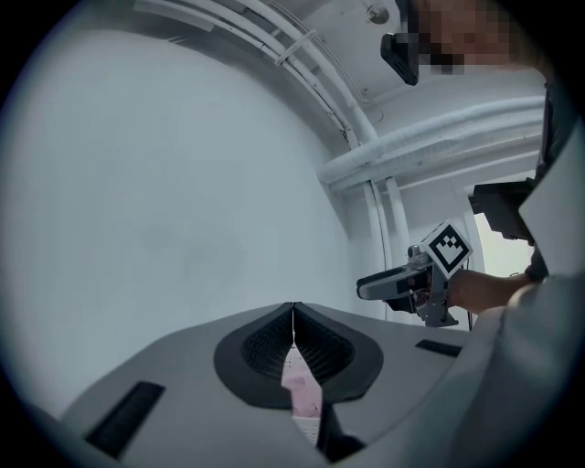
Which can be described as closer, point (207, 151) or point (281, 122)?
point (207, 151)

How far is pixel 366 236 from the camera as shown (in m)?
1.279

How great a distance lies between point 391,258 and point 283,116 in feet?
4.694

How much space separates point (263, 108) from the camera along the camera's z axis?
77.7 centimetres

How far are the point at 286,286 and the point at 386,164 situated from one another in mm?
1142

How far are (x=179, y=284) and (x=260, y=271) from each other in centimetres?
30.8

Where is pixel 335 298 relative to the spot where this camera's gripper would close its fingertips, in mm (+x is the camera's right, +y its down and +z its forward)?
(324, 428, 864)

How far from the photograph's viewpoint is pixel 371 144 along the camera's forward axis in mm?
781

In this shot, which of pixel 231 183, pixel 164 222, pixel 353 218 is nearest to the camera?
pixel 164 222

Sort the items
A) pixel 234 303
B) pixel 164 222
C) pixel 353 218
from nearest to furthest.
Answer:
1. pixel 164 222
2. pixel 234 303
3. pixel 353 218

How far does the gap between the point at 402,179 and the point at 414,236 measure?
0.557 m

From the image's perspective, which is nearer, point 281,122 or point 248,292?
point 248,292

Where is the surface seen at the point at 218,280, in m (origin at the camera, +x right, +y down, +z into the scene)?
(-0.258, 0.157, 0.440)

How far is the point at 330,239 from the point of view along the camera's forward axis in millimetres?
1058

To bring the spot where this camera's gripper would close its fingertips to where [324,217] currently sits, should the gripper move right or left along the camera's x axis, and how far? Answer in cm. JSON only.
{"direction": "right", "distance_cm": 24.7}

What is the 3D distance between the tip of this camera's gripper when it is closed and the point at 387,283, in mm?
156

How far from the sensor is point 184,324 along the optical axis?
1.051 feet

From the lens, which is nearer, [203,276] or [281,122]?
[203,276]

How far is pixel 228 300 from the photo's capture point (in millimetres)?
448

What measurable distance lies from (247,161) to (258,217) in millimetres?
292

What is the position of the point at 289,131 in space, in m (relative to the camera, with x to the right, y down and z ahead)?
(-0.024, -0.832, 0.944)

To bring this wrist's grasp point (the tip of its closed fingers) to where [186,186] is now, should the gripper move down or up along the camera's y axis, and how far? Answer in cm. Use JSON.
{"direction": "up", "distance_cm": 22.9}

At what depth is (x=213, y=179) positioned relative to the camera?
1.583 feet

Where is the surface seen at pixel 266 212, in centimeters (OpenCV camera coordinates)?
(-12.5, -11.1, 65.3)

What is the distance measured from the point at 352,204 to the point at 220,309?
147.0cm

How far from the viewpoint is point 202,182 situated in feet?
1.474

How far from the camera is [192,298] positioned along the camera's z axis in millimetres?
362
